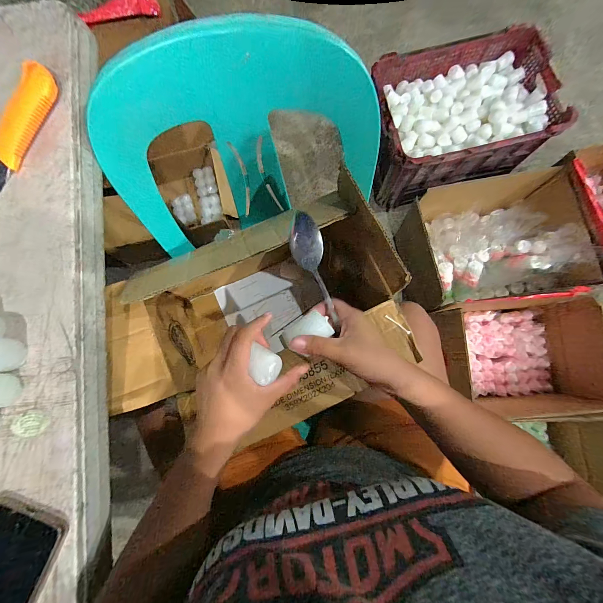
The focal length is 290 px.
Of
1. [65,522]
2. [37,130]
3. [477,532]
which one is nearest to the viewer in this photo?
[477,532]

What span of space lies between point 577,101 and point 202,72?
1536mm

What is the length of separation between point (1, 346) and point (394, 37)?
5.652ft

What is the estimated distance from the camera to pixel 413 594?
17.8 cm

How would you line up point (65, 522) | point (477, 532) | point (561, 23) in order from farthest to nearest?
point (561, 23) → point (65, 522) → point (477, 532)

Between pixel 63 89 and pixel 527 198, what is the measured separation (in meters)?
1.12

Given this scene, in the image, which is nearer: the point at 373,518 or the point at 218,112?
the point at 373,518

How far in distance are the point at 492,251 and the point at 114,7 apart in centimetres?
137.3

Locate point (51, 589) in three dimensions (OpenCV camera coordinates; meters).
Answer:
(-0.237, 0.273, 0.276)

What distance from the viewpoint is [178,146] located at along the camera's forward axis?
102.8 cm

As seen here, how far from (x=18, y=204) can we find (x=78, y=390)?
232 mm

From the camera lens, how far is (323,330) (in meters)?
0.31

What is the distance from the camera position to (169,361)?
0.43 metres

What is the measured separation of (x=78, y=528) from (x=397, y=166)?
3.264ft

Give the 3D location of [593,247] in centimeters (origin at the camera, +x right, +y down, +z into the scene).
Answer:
(73.1, -13.5, 72.7)

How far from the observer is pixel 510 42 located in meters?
0.87

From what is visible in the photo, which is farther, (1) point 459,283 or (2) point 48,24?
(1) point 459,283

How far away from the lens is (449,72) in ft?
3.05

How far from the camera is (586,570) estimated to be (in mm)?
172

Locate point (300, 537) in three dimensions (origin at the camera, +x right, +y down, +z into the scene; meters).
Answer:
(-0.001, 0.179, 0.221)

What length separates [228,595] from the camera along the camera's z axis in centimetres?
19.2

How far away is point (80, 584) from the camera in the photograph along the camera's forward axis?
0.28 m

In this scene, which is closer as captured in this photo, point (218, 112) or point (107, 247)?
point (218, 112)
